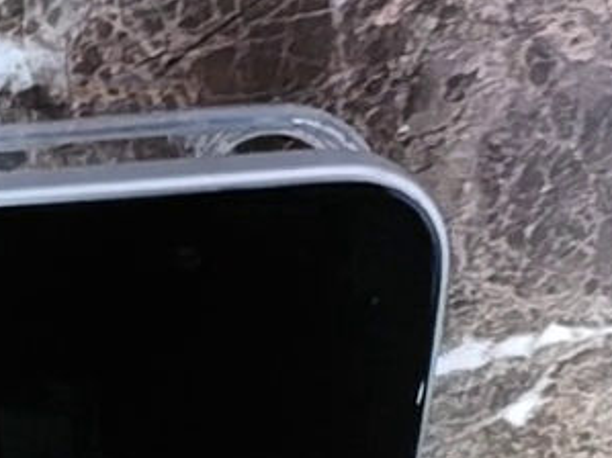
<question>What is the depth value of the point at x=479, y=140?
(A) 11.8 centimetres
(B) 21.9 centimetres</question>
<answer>(A)</answer>
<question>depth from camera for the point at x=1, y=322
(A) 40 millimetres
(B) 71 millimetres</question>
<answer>(B)</answer>
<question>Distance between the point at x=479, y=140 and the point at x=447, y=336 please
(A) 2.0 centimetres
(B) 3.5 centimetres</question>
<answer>(B)</answer>
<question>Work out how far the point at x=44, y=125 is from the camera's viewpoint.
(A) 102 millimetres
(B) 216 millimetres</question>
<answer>(A)</answer>
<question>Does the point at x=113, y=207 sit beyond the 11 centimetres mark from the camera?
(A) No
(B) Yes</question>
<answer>(A)</answer>
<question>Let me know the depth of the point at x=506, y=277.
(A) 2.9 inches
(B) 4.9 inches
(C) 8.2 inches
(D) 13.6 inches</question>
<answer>(B)</answer>
